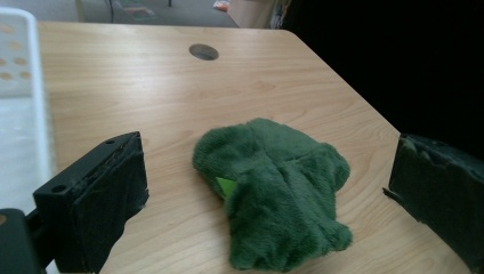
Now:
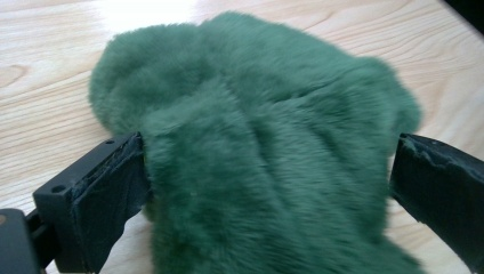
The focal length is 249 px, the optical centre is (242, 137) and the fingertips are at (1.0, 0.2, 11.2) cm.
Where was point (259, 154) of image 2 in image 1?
[283, 180]
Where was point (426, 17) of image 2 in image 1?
[361, 114]
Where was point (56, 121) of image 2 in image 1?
[167, 168]
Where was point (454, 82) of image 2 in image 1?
[378, 154]
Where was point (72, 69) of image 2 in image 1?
[169, 140]
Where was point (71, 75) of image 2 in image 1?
[169, 144]
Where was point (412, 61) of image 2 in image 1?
[353, 140]
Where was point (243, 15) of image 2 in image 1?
[265, 119]
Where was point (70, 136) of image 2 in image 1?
[175, 176]
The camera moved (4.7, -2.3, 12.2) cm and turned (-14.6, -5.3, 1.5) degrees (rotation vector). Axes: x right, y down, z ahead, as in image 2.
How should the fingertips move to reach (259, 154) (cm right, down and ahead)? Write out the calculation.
In image 1: (283, 180)
Lens distortion: small
With the camera's turn undone = (283, 180) rotated by (14.6, 5.3, -1.5) degrees = (307, 115)
Parallax in x = 307 - 259 = 48 px
Pixels from centre = 307 - 242 = 65 px
Depth = (focal length × move right - pixels from centre × move ahead) / parallax = (249 × 4.7 - 65 × 12.2) / 48 = (1170.3 - 793) / 48 = 377.3 / 48 = 7.9 cm
Right of the camera = (x - centre x) × depth / focal length = (259 - 242) × 7.9 / 249 = 0.5 cm
Down from the camera = (y - centre y) × depth / focal length = (154 - 137) × 7.9 / 249 = 0.5 cm
Offset = (right, down, depth) - fingertips = (0.5, 0.5, 7.9) - (1.0, 0.2, 11.2) = (-0.5, 0.3, -3.3) cm
Would closing now pinch that exact spot? maybe
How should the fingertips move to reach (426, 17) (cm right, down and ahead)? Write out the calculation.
In image 1: (361, 114)
Lens distortion: small
With the camera's turn undone = (361, 114) rotated by (14.6, 5.3, -1.5) degrees = (398, 40)
Parallax in x = 398 - 426 = -28 px
Pixels from centre = 398 - 242 = 156 px
Depth = (focal length × move right - pixels from centre × move ahead) / parallax = (249 × 4.7 - 156 × 12.2) / (-28) = (1170.3 - 1903.2) / (-28) = -732.9 / (-28) = 26.2 cm
Right of the camera ≈ 19.7 cm
Down from the camera ≈ -12.7 cm
Offset = (right, down, depth) - fingertips = (19.7, -12.7, 26.2) - (1.0, 0.2, 11.2) = (18.7, -12.9, 15.0) cm
Would closing now pinch that exact spot? no
